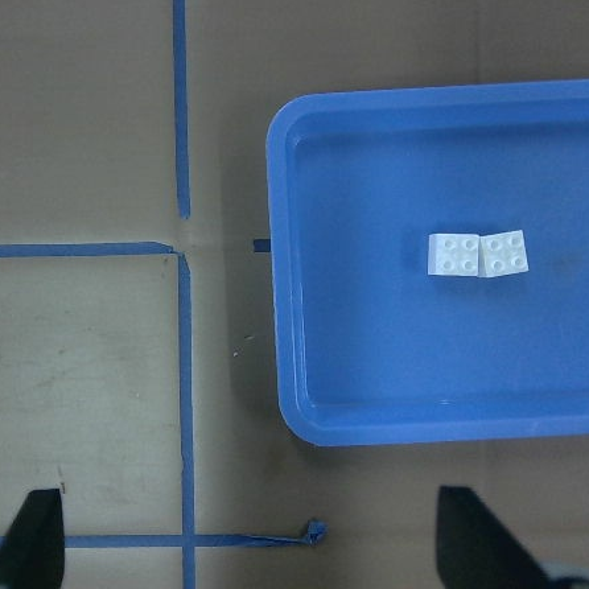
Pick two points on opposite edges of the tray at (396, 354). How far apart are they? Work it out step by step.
True span: about 26.6 cm
Edges: (444, 87), (461, 439)
Span in the image = sqrt((461 - 444)^2 + (439 - 87)^2) = 352 px
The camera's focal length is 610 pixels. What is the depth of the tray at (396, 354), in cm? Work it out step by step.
Depth = focal length * true span / span in the image = 610 * 26.6 / 352 = 46.1 cm
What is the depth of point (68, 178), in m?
0.498
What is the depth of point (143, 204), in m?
0.497
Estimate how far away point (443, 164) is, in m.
0.487
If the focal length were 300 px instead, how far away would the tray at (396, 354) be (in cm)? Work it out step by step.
Depth = focal length * true span / span in the image = 300 * 26.6 / 352 = 22.7 cm
